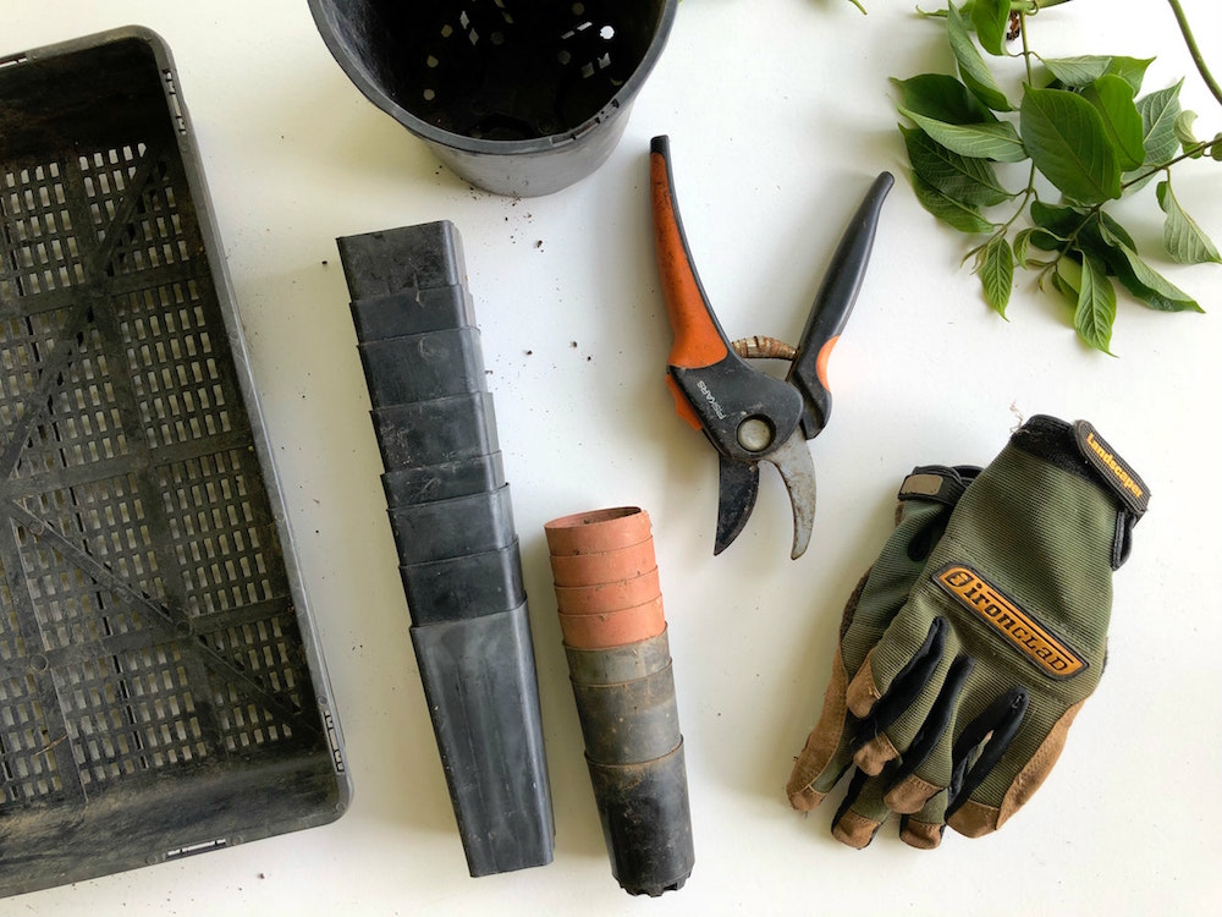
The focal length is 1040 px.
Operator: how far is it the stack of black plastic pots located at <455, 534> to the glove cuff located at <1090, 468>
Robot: ~28.9 cm
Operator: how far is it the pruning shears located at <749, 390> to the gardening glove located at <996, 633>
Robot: ~16.0 cm
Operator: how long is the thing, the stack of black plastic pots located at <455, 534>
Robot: ~28.8 cm
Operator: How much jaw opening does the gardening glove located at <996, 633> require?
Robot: ~9.6 cm
